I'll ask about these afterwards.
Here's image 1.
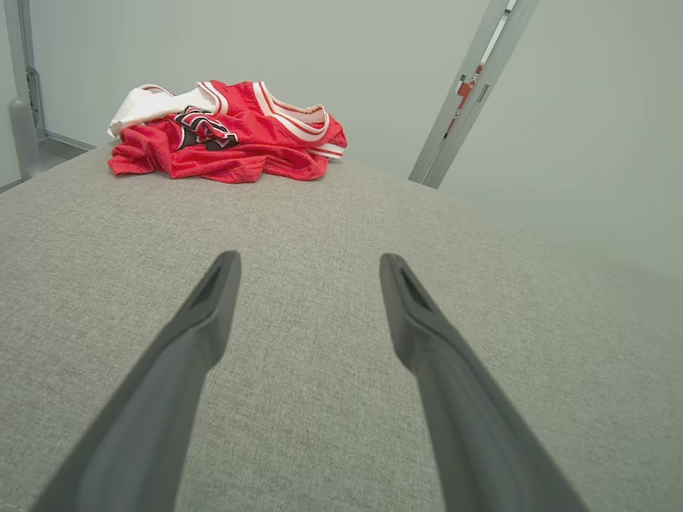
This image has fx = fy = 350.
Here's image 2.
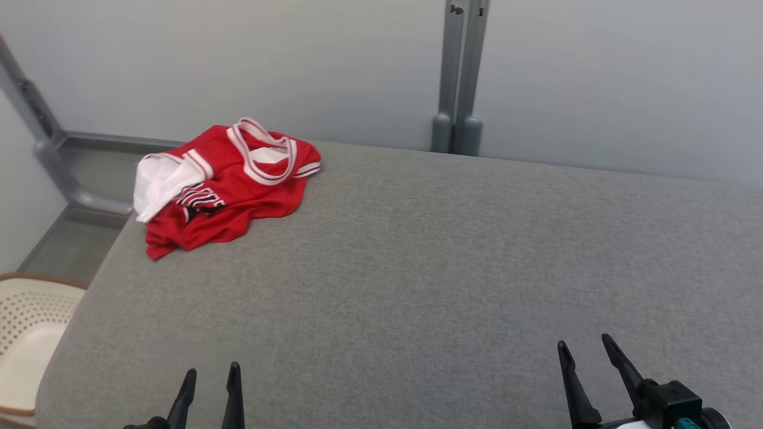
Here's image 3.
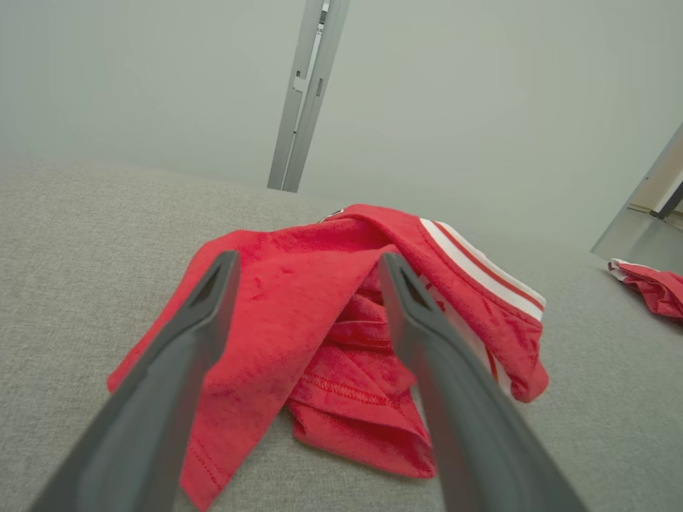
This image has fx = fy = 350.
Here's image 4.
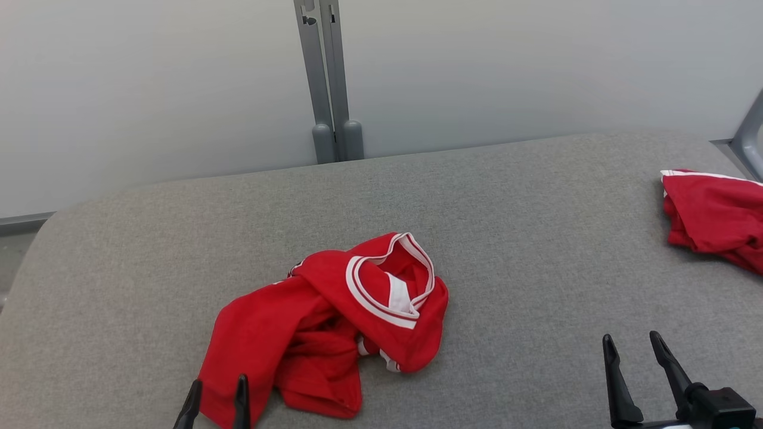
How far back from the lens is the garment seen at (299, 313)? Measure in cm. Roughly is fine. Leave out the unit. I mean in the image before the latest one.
19
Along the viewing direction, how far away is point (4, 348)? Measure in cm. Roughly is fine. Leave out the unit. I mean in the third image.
18
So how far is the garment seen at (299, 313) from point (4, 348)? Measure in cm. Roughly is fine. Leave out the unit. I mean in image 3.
18
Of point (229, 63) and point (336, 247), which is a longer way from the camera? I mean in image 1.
point (229, 63)
